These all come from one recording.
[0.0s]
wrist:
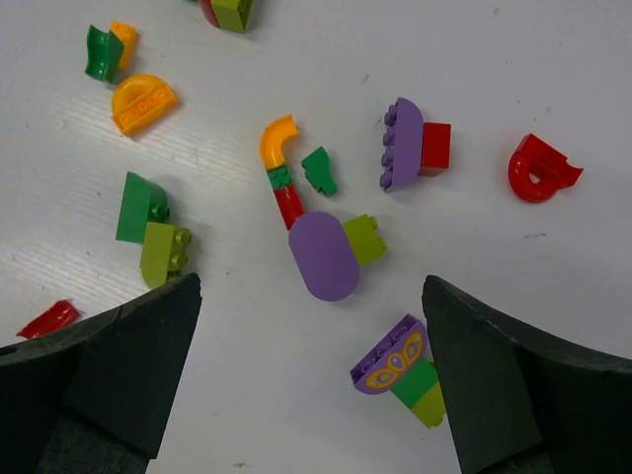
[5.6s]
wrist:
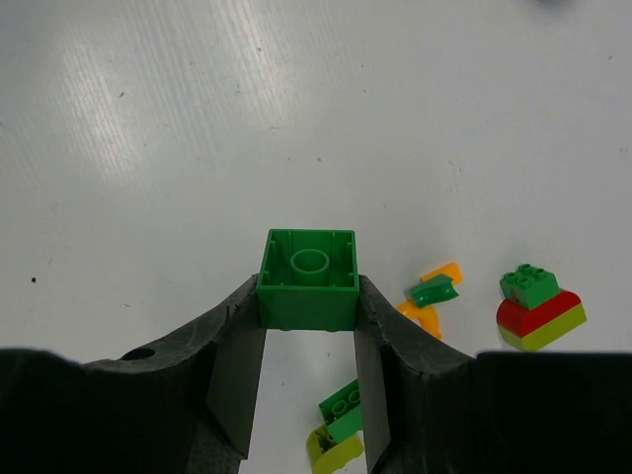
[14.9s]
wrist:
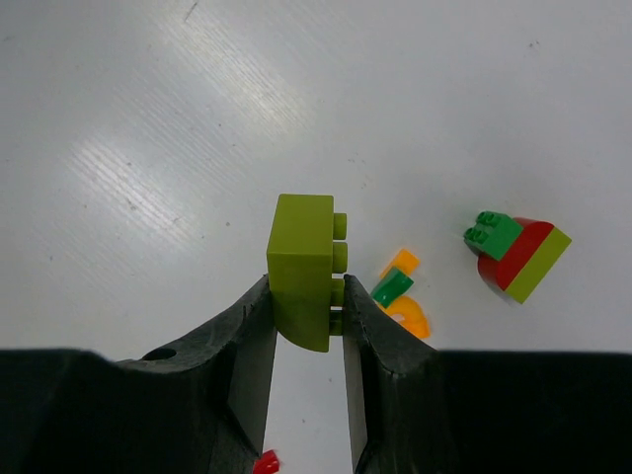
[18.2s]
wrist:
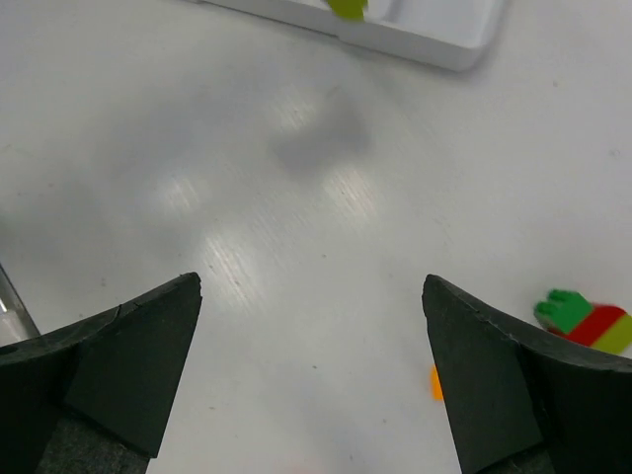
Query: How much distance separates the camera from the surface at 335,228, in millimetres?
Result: 367
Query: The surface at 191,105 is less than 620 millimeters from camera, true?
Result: yes
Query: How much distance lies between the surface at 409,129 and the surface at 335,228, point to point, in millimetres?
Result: 117
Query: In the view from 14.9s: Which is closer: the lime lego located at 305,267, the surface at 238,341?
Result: surface at 238,341
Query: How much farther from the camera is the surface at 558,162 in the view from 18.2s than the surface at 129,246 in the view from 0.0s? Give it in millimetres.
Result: 62
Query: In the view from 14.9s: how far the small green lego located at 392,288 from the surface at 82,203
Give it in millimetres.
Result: 249
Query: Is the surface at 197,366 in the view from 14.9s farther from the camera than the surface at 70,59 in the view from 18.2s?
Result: no
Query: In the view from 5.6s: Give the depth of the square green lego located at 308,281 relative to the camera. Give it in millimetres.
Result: 128
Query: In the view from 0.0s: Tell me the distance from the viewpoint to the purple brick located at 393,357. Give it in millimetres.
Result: 262
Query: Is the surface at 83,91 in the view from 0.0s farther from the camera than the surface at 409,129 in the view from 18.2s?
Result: no
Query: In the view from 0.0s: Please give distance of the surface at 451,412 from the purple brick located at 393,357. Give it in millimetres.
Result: 150
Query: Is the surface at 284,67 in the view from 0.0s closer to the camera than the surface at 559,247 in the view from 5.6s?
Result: yes
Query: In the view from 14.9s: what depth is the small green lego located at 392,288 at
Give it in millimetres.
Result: 303
